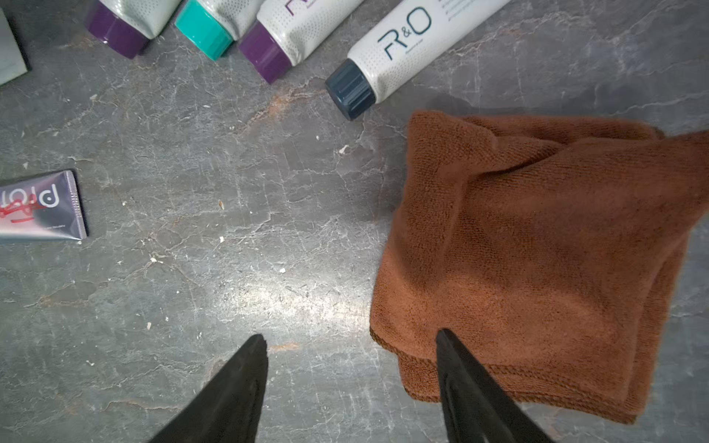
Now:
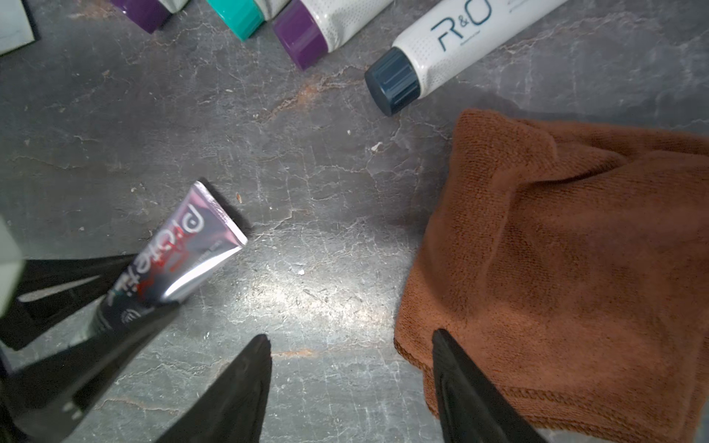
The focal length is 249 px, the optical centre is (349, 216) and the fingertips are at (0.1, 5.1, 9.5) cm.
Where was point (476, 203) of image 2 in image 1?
[425, 196]
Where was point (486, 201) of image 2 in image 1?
[434, 193]
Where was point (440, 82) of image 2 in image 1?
[394, 87]
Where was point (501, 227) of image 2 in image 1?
[453, 216]
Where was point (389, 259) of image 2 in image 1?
[362, 253]
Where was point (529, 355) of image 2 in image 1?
[488, 332]
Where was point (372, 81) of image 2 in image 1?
[331, 91]
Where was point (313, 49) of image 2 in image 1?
[277, 65]
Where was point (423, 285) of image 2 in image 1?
[390, 274]
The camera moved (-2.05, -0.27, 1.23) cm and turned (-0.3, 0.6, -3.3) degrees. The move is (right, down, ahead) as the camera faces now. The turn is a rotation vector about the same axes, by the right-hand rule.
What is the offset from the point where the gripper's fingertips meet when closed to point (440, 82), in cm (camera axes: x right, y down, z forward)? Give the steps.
Same point in image 1: (394, 87)
Lens distortion: small
Without the rotation = (394, 87) rotated by (0.3, -0.6, 3.3) degrees = (399, 88)
Parallax in x = 399 - 440 = -41 px
Pixels from centre = 399 - 349 = 50 px
Depth = (focal length × move right - pixels from centre × move ahead) / parallax = (249 × (-2.05) - 50 × 1.23) / (-41) = (-510.45 - 61.5) / (-41) = -571.95 / (-41) = 14.0 cm
Right of the camera ≈ 5.1 cm
Down from the camera ≈ -7.0 cm
From the fingertips = (right, down, depth) - fingertips = (5.1, -7.0, 14.0) - (0.1, 5.1, 9.5) = (5.0, -12.1, 4.5) cm
Between the fingers? no
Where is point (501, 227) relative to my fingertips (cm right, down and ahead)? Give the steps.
Same point in image 1: (453, 216)
Lens distortion: small
Without the rotation = (453, 216) rotated by (0.3, -0.6, 3.3) degrees = (450, 221)
Parallax in x = 450 - 501 = -51 px
Pixels from centre = 450 - 349 = 101 px
Depth = (focal length × move right - pixels from centre × move ahead) / parallax = (249 × (-2.05) - 101 × 1.23) / (-51) = (-510.45 - 124.23) / (-51) = -634.68 / (-51) = 12.4 cm
Right of the camera = (x - centre x) × depth / focal length = (501 - 349) × 12.4 / 249 = 7.6 cm
Down from the camera = (y - centre y) × depth / focal length = (227 - 216) × 12.4 / 249 = 0.5 cm
From the fingertips = (right, down, depth) - fingertips = (7.6, 0.5, 12.4) - (0.1, 5.1, 9.5) = (7.5, -4.6, 2.9) cm
Between the fingers? no
